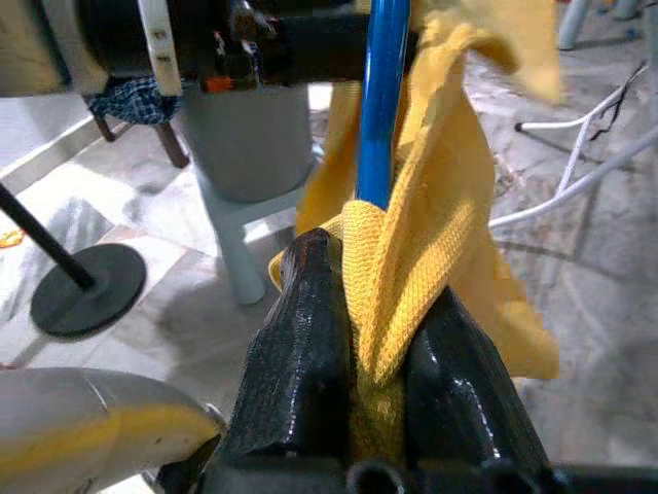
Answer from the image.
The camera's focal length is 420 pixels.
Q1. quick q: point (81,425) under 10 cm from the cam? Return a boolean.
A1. false

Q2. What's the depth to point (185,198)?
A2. 128.4 cm

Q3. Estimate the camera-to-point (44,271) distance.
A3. 115.3 cm

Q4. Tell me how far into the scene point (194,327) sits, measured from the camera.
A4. 97.6 cm

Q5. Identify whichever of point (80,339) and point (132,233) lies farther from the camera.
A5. point (132,233)

